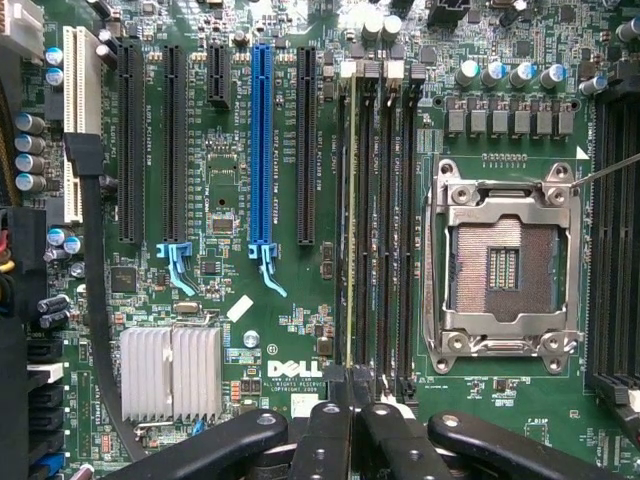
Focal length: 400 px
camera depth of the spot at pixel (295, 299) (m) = 0.191
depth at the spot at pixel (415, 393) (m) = 0.184
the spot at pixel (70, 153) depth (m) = 0.163
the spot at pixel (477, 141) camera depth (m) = 0.189
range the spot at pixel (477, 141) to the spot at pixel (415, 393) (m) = 0.124
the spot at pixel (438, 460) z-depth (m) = 0.083
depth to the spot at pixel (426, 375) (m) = 0.193
